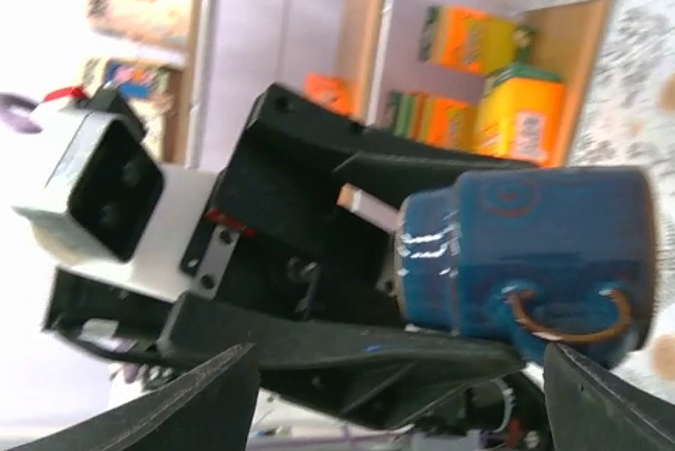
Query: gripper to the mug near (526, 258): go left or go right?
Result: Right
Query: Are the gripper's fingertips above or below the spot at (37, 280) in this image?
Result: Below
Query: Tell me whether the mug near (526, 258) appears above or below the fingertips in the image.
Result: Above
